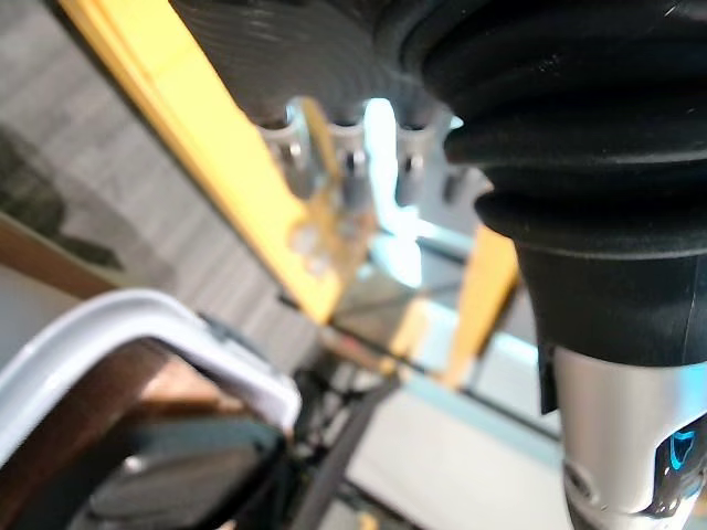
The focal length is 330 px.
Let me know the depth of the spot at pixel (202,256). Tell me briefly. -> 868 millimeters.
closer one? the spot at pixel (657,232) / the spot at pixel (11,190)
Answer in a sentence. -> The nearer one is the spot at pixel (657,232).
Please report the distance between the lens and the spot at pixel (453,61). Answer in a sentence. -> That's 59 millimeters.
The spot at pixel (21,502) — depth? Tell me briefly. -> About 180 millimeters from the camera.
Determine whether the spot at pixel (316,261) is located at a distance greater than 2100 millimeters from the camera. Reply YES or NO. -> NO
How much distance separates the camera from the spot at pixel (143,208)? Tell me briefly. -> 679 millimeters, roughly.
